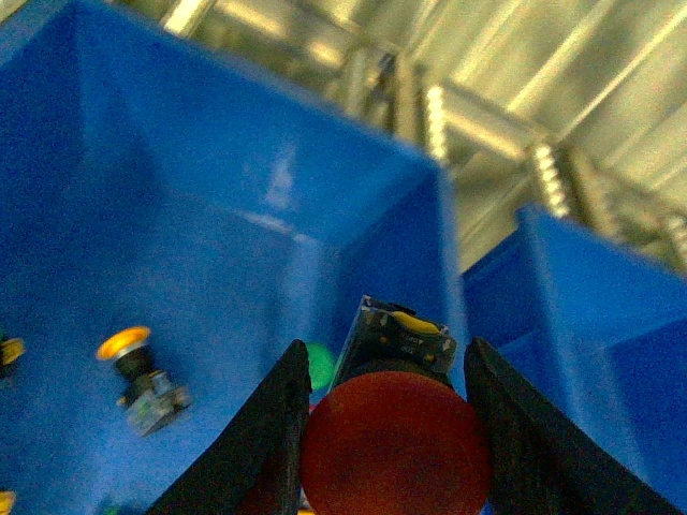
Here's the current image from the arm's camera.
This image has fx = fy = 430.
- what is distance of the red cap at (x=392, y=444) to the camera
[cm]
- 8 cm
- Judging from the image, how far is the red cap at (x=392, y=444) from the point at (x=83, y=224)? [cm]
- 40 cm
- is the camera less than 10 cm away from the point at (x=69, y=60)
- no
